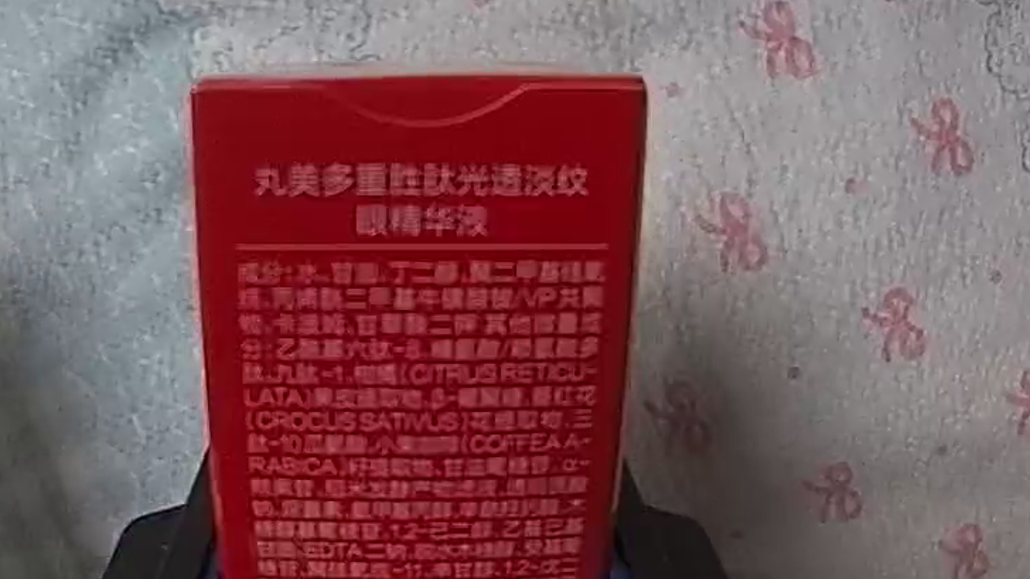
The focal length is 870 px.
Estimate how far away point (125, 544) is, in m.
0.090
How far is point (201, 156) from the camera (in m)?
0.075
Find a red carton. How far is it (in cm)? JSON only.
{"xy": [416, 249], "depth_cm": 7.7}
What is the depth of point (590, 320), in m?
0.079
